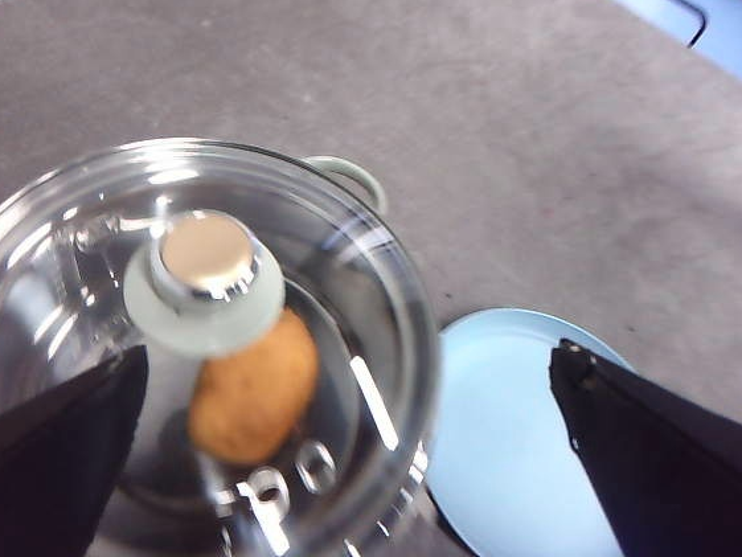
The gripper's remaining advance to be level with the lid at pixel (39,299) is 17.7 centimetres.
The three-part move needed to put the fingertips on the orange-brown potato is 5.2 centimetres to the left, 11.5 centimetres down and 15.2 centimetres forward.
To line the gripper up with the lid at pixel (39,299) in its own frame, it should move 16.8 centimetres to the left and 7.2 centimetres down.
